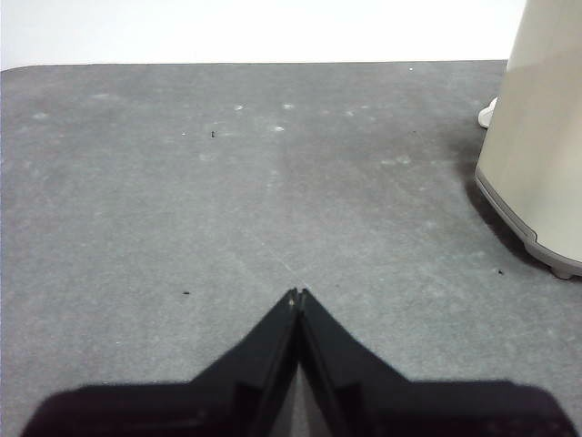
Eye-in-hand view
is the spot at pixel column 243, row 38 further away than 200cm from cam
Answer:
Nope.
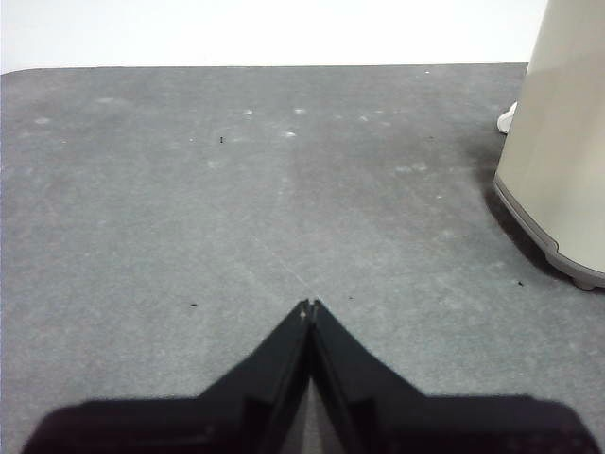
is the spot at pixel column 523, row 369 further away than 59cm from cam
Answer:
Nope.
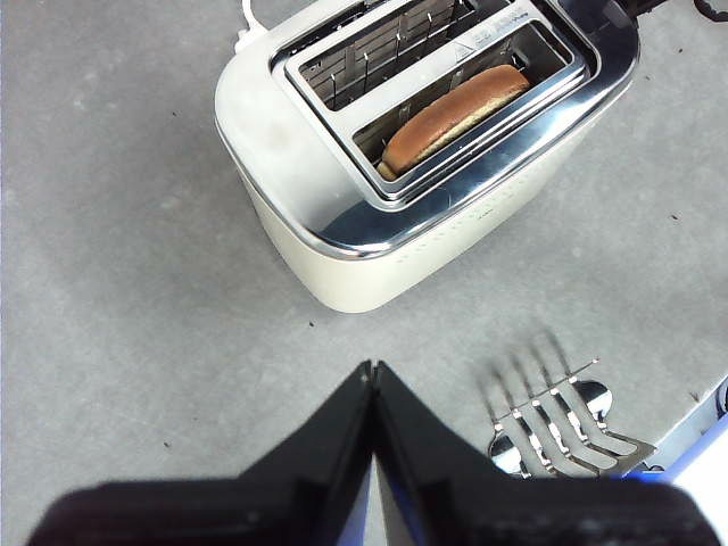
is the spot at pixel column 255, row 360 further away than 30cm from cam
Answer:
Yep.
